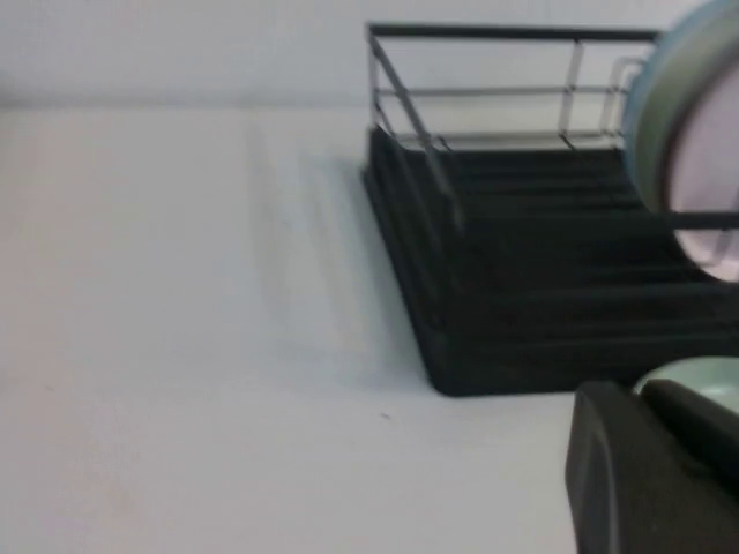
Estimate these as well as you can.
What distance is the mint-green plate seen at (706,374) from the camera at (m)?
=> 0.451 metres
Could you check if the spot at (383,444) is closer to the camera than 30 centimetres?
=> nope
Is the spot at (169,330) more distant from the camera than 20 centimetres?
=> yep
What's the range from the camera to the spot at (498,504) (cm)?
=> 39.2 centimetres
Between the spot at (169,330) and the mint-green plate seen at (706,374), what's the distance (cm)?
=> 35.8 centimetres
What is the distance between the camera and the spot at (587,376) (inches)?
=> 18.1 inches
